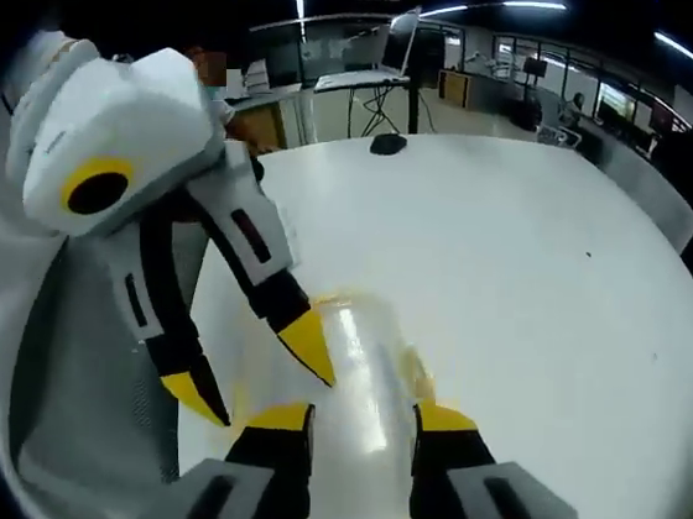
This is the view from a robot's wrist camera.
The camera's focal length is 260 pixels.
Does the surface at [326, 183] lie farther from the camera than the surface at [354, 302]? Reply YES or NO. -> YES
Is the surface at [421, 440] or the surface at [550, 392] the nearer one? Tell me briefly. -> It's the surface at [421, 440].
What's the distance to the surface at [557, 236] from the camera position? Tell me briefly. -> Close to 32.5 centimeters.
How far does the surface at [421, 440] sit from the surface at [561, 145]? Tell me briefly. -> It comes to 293.1 centimeters.
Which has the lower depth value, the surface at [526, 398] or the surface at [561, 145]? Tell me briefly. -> Looks like the surface at [526, 398].
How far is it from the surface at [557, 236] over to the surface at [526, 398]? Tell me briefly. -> The distance is about 29.1 centimeters.
